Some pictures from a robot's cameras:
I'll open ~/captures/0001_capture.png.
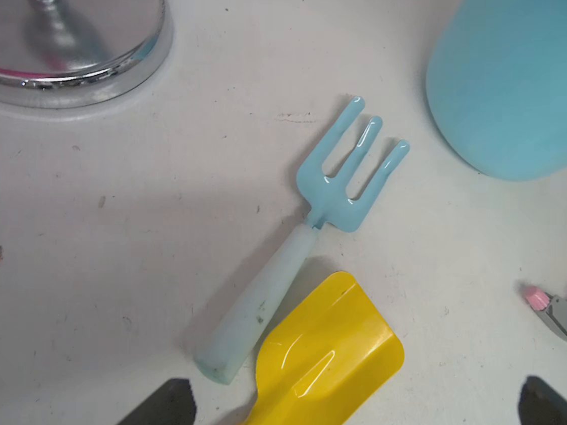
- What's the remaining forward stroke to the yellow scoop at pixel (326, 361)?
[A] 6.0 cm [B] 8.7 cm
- [B]
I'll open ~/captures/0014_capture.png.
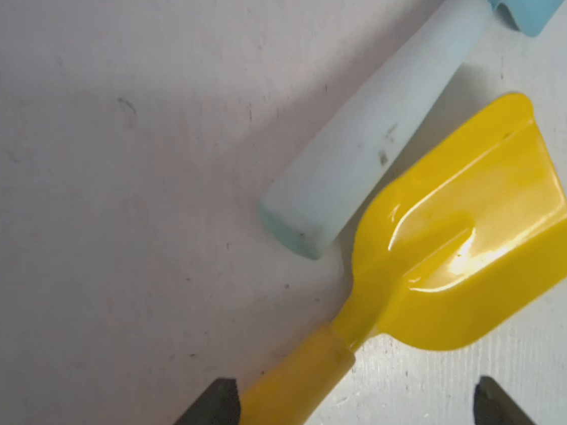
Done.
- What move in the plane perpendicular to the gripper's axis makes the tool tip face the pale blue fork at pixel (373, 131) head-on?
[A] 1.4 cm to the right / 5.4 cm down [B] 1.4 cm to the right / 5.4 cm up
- [B]
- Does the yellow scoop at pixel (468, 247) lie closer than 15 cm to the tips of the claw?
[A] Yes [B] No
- [A]
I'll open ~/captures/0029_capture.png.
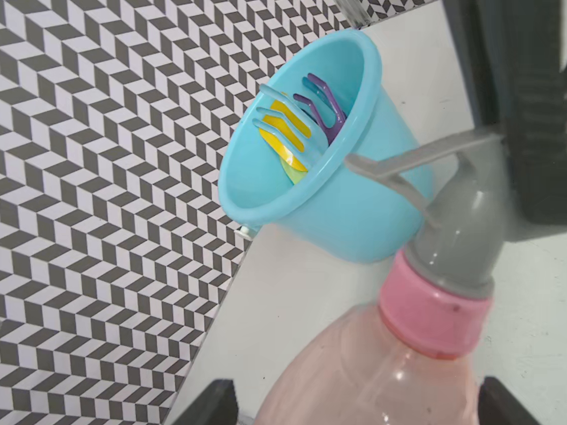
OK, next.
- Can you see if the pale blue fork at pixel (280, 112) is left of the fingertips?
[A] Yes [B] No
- [A]
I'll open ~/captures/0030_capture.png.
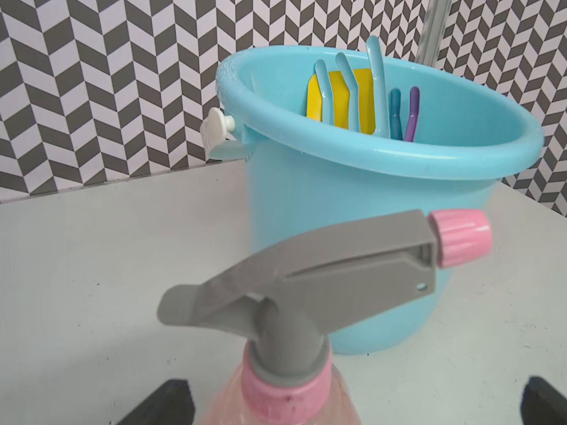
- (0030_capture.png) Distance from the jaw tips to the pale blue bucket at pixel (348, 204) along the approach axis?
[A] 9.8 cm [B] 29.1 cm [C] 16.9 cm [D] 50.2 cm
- [A]
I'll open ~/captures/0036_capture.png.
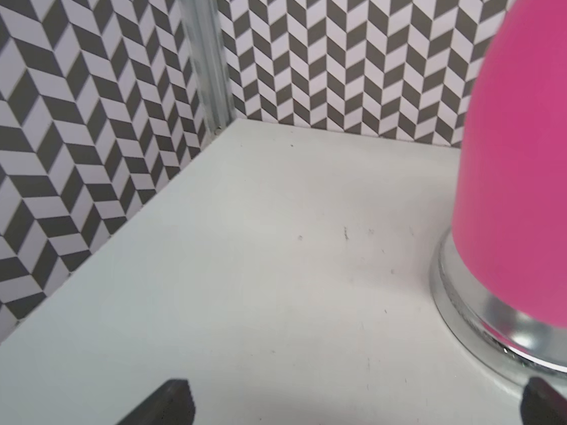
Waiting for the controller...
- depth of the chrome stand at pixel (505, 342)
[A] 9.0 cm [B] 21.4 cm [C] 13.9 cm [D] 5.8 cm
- [B]
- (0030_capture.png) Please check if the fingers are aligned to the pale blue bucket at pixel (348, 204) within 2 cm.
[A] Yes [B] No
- [A]
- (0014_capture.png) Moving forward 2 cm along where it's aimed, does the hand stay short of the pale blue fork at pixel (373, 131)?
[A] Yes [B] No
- [A]
